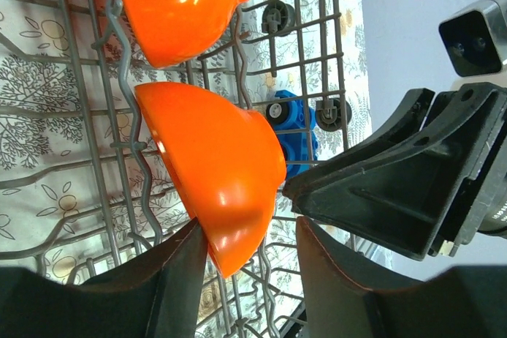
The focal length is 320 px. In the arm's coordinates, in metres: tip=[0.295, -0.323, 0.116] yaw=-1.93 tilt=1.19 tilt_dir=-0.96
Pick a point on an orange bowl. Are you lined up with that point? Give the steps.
Orange bowl: at (214, 138)
Where the gripper would land if lowered vertically: (250, 218)
Gap right in the picture ≈ -0.012 m
Gap up in the picture ≈ 0.037 m
Picture right, in the arm's axes = (cos(yaw), sin(yaw)) = (cos(-1.93), sin(-1.93)) = (-0.352, -0.936)
Picture up, in the arm's axes = (-sin(yaw), cos(yaw)) = (0.936, -0.352)
Move = gap right · picture right + gap up · picture up = -0.012 · (-0.352, -0.936) + 0.037 · (0.936, -0.352) = (0.039, -0.002) m
New position = tip + move = (0.295, -0.323) + (0.039, -0.002) = (0.334, -0.325) m
Length of the move = √(0.039² + (-0.002)²) = 0.039 m
Lined up (within 0.02 m)? 0.039 ≥ 0.02, so no
